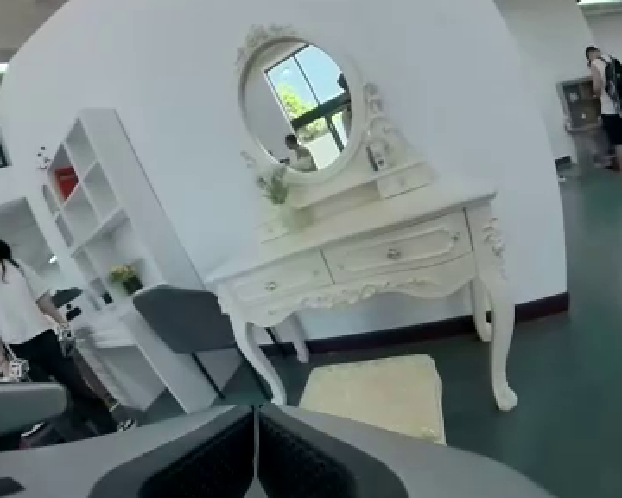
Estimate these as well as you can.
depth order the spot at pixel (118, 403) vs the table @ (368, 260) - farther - The spot at pixel (118, 403).
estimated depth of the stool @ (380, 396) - 57 cm.
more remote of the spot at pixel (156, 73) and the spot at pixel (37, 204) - The spot at pixel (37, 204).
